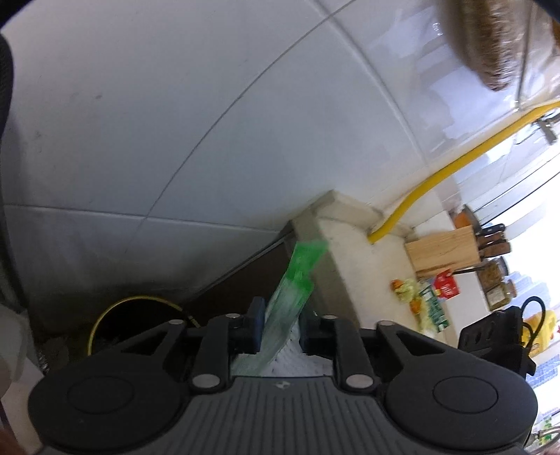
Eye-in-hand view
[request] Say how far pixel (203, 233) is from pixel (127, 97). Report lengths in centimetres. A rough figure will do. Answer in JSON.
[reply] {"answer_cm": 21}
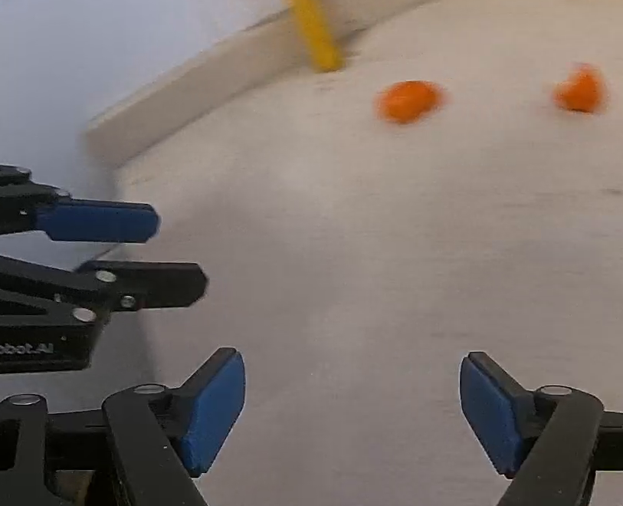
[request] Say how far pixel (205, 81) is from pixel (556, 474). Report lengths in centimetres. A rough figure will do. Answer in JSON.
[reply] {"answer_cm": 41}
